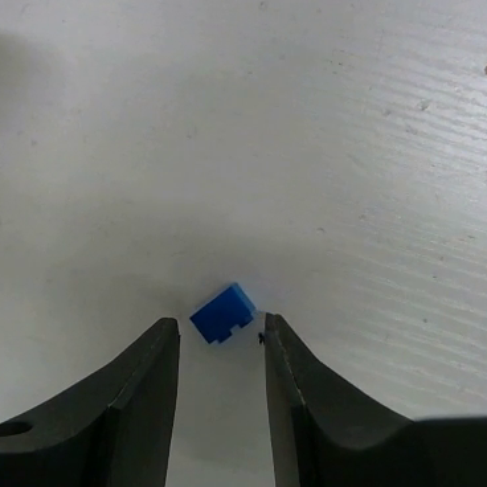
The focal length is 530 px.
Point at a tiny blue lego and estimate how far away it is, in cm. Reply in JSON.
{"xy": [229, 310], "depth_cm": 15.3}
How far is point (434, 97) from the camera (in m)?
0.138
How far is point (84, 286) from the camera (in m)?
0.164
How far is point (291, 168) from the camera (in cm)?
14.8
